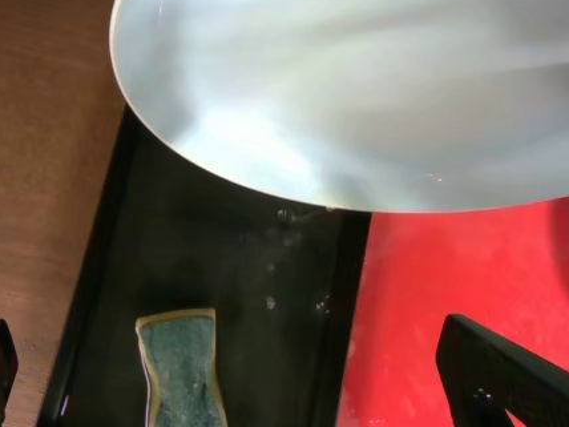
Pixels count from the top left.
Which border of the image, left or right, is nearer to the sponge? Left
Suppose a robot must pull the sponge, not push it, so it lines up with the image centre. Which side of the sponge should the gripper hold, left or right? Right
